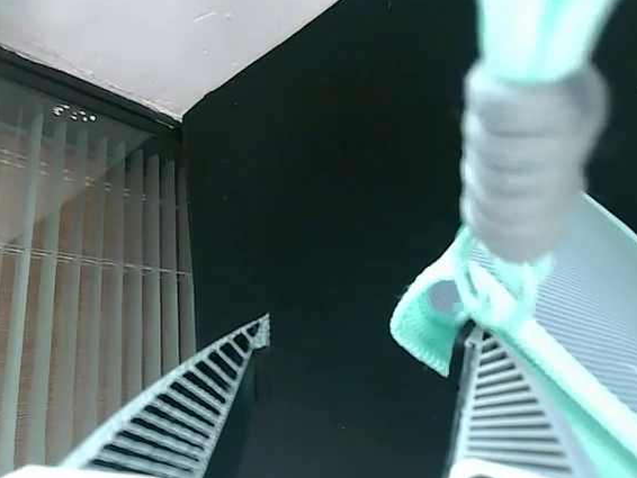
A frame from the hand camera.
Question: How far away from the viewer does point (175, 263) sit? [mm] Number only.
Answer: 497

Question: Could you work out the distance between point (433, 75) and point (185, 300)? [mm] Number only.
Answer: 300

Question: Quick one: point (433, 75) nearer the lens than point (185, 300)? Write 1 for yes and 0 for no.
Answer: 1

Question: What distance separates point (389, 418) from the camera? [mm] Number only.
Answer: 366

Question: am i right that point (73, 188) is further from camera than point (407, 113)
Write 1 for yes and 0 for no.
Answer: 1

